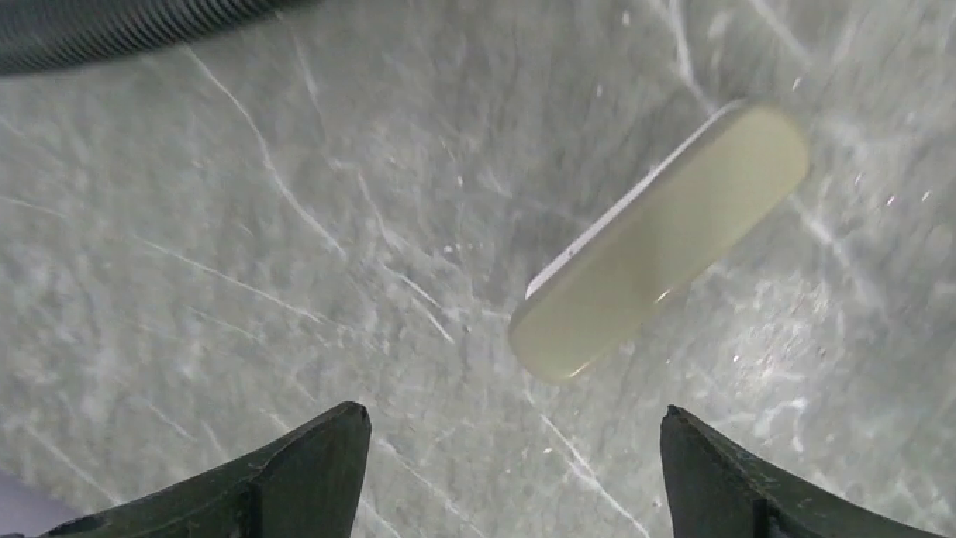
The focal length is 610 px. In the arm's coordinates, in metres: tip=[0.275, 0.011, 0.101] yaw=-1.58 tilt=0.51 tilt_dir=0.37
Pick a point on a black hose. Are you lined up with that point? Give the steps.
Black hose: at (6, 35)
Where the gripper would land: (545, 347)
Error right in the image ≈ -0.194 m
Error up in the image ≈ 0.086 m
Image right, in the arm's axes = (cos(yaw), sin(yaw)) = (cos(-1.58), sin(-1.58)) = (-0.009, -1.000)
Image up, in the arm's axes = (-sin(yaw), cos(yaw)) = (1.000, -0.009)
Move = error right × image right + error up × image up = -0.194 × (-0.009, -1.000) + 0.086 × (1.000, -0.009) = (0.088, 0.193) m
Target = tip + move = (0.275, 0.011) + (0.088, 0.193) = (0.363, 0.204) m
Length of the move = √(0.088² + 0.193²) = 0.212 m
Lined up (within 0.02 m)? 0.212 ≥ 0.02, so no
